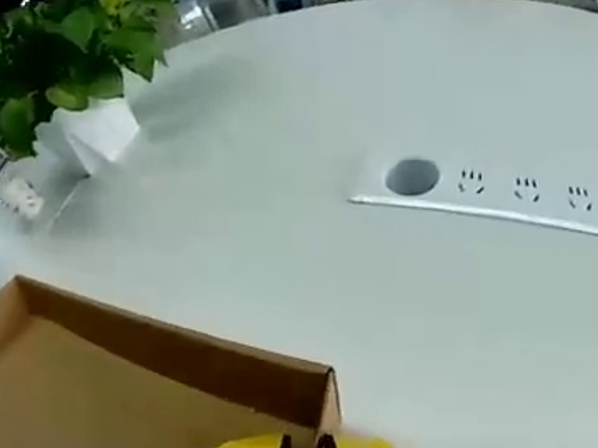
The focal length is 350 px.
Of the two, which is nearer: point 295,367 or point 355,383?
point 295,367

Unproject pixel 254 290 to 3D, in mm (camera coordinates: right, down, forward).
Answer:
(-30, 45, 233)

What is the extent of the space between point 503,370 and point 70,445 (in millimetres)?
250

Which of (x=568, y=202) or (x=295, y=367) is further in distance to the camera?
(x=568, y=202)

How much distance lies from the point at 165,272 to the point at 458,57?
1.323ft

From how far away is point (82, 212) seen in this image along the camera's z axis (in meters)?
0.415

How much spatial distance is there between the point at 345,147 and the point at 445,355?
0.198 m

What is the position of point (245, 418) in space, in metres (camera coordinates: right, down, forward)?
(-0.026, 0.093, 0.149)

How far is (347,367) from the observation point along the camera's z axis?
0.584ft

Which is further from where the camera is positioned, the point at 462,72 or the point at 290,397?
the point at 462,72

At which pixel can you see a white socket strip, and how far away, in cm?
[533,199], 20.7 cm

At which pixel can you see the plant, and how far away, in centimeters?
[49, 49], 31.5 centimeters

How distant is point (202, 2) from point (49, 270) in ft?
17.925

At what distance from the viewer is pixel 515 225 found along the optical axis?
19.9 centimetres

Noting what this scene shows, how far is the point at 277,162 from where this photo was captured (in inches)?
12.67

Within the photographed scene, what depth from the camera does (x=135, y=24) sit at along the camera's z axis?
35.5 centimetres

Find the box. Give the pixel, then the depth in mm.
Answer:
[92,440], 148 mm

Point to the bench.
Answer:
(510,323)

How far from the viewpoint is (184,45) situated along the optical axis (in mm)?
895

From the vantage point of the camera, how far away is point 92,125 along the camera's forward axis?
0.430 m

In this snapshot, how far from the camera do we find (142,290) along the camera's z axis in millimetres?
271
